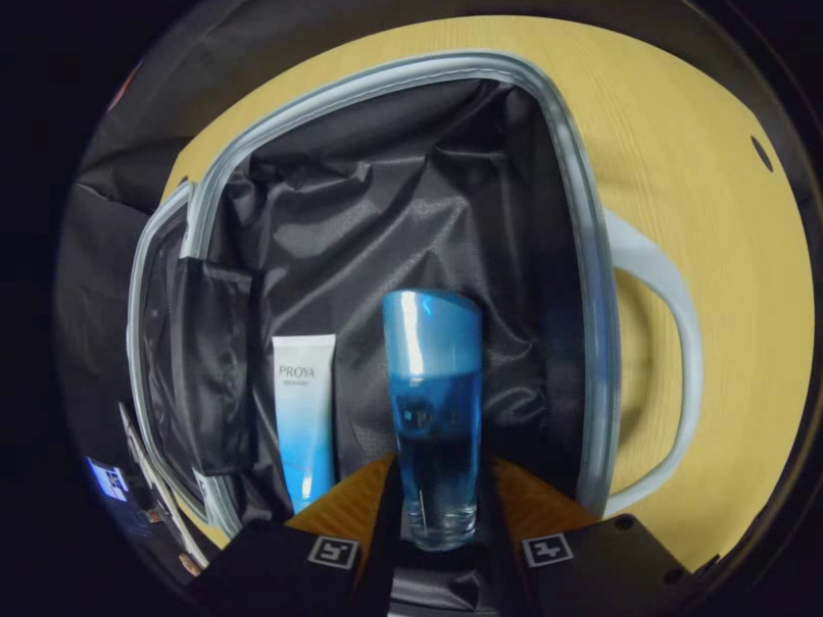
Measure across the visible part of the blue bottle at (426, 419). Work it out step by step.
Physical span ≈ 3.4 cm
Edge pixels: (393, 422), (482, 416)
Apparent span = √((482 - 393)² + (422 - 416)²) = 89 px
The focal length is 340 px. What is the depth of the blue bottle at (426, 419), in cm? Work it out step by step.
Depth = focal length · physical span / apparent span = 340 · 3.4 / 89 = 13.0 cm
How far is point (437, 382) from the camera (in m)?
0.119
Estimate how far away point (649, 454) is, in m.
0.200
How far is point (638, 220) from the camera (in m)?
0.202
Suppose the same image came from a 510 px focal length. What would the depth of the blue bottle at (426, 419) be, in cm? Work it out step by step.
Depth = focal length · physical span / apparent span = 510 · 3.4 / 89 = 19.5 cm
